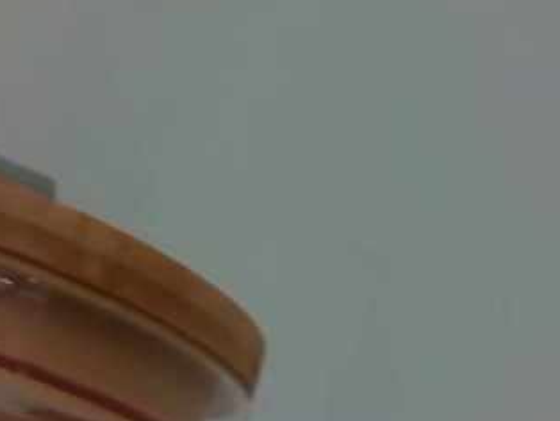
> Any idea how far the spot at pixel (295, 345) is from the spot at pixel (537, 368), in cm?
About 8.5cm apart.
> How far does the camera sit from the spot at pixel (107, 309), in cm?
Somewhere near 21.0cm.
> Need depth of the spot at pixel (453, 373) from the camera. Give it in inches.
Close to 14.7in.
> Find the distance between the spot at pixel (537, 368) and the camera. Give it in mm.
Approximately 369mm.
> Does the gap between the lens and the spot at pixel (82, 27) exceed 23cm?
Yep
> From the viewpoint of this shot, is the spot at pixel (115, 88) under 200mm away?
Nope
